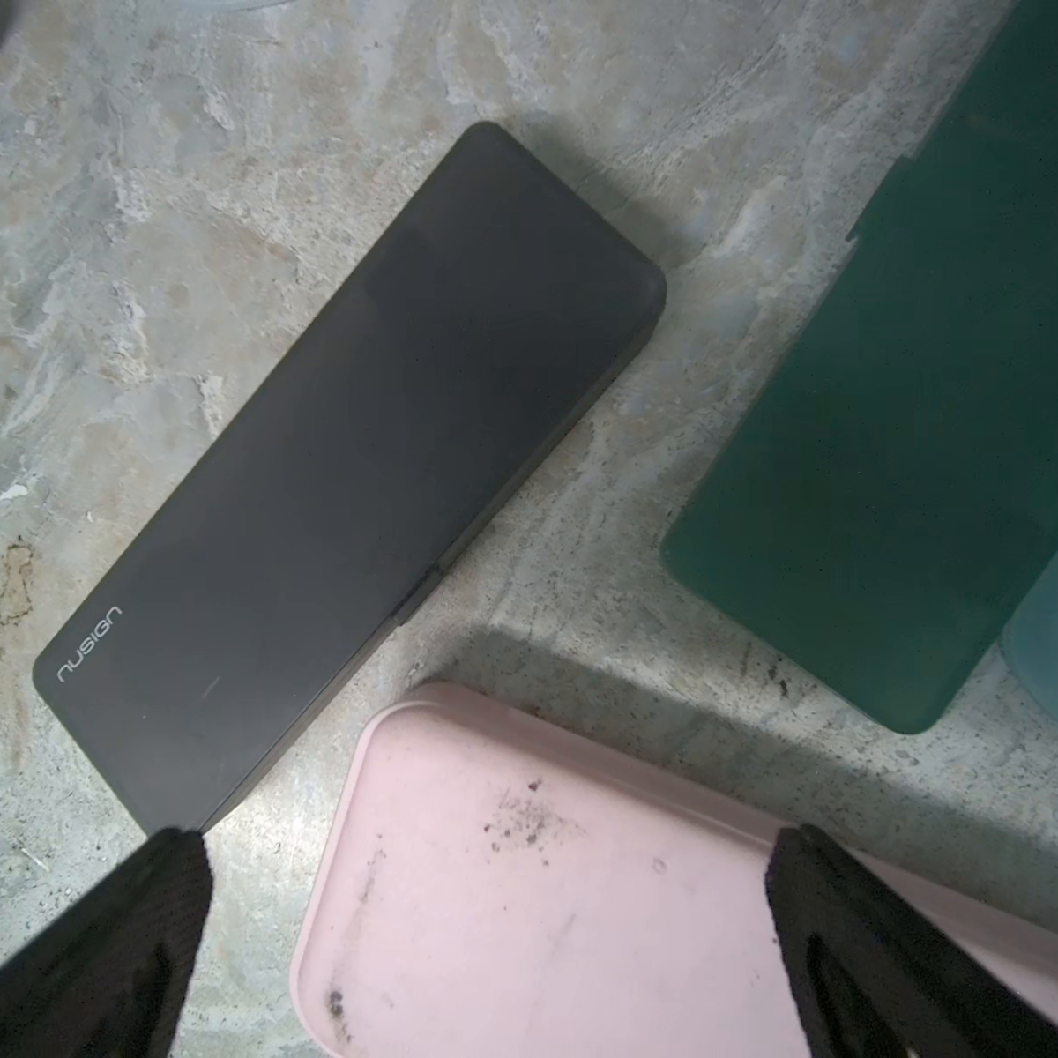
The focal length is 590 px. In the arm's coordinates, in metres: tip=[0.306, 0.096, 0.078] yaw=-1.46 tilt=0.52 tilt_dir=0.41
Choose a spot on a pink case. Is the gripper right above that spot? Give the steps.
Pink case: at (542, 905)
Where the gripper would land: (505, 757)
Gap right in the picture ≈ 0.010 m
Gap up in the picture ≈ -0.031 m
Picture right, in the arm's axes = (cos(yaw), sin(yaw)) = (cos(-1.46), sin(-1.46)) = (0.111, -0.994)
Picture up, in the arm's axes = (-sin(yaw), cos(yaw)) = (0.994, 0.111)
Move = gap right × picture right + gap up × picture up = 0.010 × (0.111, -0.994) + (-0.031) × (0.994, 0.111) = (-0.030, -0.013) m
Target = tip + move = (0.306, 0.096) + (-0.030, -0.013) = (0.276, 0.083) m
Length of the move = √((-0.030)² + (-0.013)²) = 0.033 m
Lined up (within 0.02 m)? 0.033 ≥ 0.02, so no
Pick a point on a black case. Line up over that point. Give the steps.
Black case: at (495, 310)
Where the gripper would land: (505, 757)
Gap right in the picture ≈ -0.004 m
Gap up in the picture ≈ 0.105 m
Picture right, in the arm's axes = (cos(yaw), sin(yaw)) = (cos(-1.46), sin(-1.46)) = (0.111, -0.994)
Picture up, in the arm's axes = (-sin(yaw), cos(yaw)) = (0.994, 0.111)
Move = gap right × picture right + gap up × picture up = -0.004 × (0.111, -0.994) + 0.105 × (0.994, 0.111) = (0.104, 0.016) m
Target = tip + move = (0.306, 0.096) + (0.104, 0.016) = (0.410, 0.112) m
Length of the move = √(0.104² + 0.016²) = 0.105 m
Lined up before the move (within 0.02 m)? 0.105 ≥ 0.02, so no
